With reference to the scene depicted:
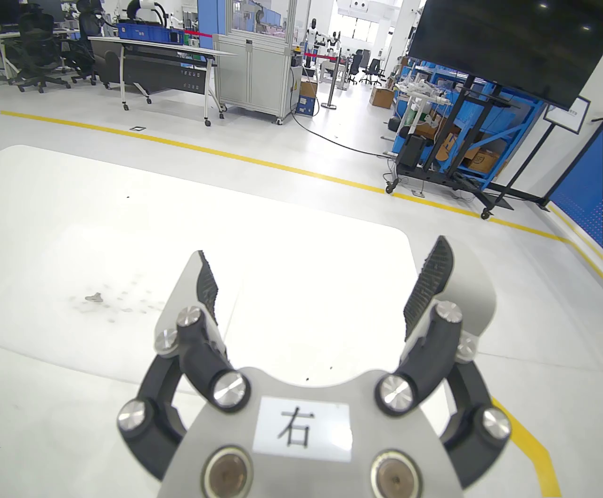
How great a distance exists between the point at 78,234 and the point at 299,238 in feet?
1.247

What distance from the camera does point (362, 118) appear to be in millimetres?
4116

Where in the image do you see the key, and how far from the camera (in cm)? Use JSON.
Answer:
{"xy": [94, 296], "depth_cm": 28.0}

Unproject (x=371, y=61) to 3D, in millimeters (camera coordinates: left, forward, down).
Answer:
(-1822, 5888, -4806)

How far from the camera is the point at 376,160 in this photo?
104.68 inches

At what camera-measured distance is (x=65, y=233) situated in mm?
340

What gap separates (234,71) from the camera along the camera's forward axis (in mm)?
2855

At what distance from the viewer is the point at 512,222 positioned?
212.6 cm

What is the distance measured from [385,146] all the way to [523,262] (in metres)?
2.140

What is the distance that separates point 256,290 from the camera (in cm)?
33.6

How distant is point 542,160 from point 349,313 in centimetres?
346.2

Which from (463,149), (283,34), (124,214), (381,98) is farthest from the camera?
(381,98)

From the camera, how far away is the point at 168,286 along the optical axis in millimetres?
314

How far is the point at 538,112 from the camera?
204.5 centimetres

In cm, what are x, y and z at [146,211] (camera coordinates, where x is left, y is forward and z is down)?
(30.0, 40.9, -5.0)

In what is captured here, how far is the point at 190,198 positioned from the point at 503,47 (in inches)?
92.57

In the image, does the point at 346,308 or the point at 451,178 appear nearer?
the point at 346,308

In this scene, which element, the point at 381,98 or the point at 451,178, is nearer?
the point at 451,178
